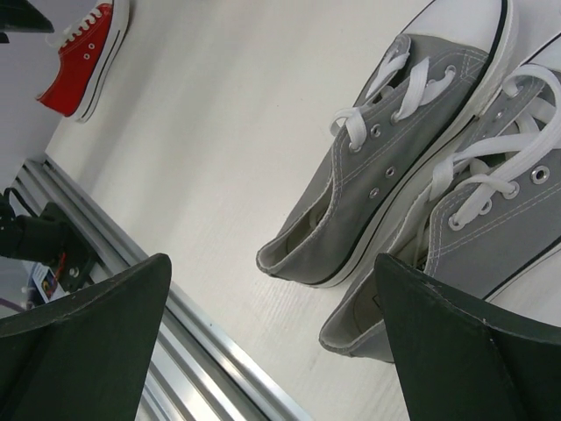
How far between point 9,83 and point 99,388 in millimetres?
762

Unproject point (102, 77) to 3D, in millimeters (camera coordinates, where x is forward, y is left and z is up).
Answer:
(595, 312, 238)

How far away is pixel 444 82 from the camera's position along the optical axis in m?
0.212

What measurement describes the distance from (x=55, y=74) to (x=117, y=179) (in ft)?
0.753

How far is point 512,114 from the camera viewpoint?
0.175m

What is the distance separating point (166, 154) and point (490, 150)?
377 millimetres

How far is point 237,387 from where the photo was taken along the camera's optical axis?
0.296 m

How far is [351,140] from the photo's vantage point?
20.0cm

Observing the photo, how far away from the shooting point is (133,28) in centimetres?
59.4

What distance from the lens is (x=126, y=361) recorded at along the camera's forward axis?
11.0 cm

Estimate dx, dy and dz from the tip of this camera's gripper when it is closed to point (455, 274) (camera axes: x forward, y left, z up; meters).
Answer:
(0.031, -0.096, -0.012)

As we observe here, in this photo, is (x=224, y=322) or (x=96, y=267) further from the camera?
(x=96, y=267)

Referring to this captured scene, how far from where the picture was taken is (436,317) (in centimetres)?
8.7

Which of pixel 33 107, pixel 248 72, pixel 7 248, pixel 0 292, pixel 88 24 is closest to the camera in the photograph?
pixel 248 72

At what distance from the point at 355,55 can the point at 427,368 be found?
29.6cm

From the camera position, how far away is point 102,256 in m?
0.459

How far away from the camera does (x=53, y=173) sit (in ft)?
2.111

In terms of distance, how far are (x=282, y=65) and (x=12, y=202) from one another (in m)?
0.637

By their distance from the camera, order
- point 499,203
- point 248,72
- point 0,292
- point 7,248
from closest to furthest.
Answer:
point 499,203 → point 248,72 → point 7,248 → point 0,292

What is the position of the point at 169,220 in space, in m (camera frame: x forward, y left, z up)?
(0.405, 0.131, -0.008)

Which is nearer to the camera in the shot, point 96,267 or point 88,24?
point 96,267

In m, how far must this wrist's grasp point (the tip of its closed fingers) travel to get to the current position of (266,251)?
0.075

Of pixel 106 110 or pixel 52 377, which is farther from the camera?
pixel 106 110

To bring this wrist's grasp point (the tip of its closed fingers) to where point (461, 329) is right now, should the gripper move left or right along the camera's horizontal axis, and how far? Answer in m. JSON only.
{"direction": "right", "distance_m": 0.043}

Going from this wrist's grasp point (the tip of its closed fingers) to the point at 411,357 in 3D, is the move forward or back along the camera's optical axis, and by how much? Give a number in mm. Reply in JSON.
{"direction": "back", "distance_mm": 43}

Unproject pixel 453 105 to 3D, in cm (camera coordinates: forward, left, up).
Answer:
(22.3, -11.3, 7.1)

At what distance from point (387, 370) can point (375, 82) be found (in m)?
0.198
